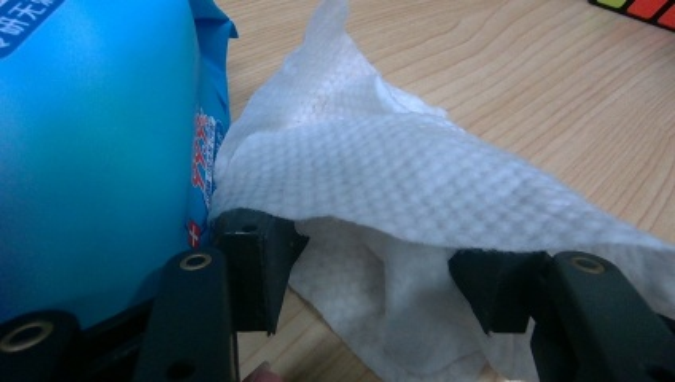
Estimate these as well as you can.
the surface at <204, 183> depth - 82 mm
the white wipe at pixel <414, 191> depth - 75 mm
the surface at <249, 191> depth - 80 mm
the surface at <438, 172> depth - 78 mm
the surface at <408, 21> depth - 172 mm
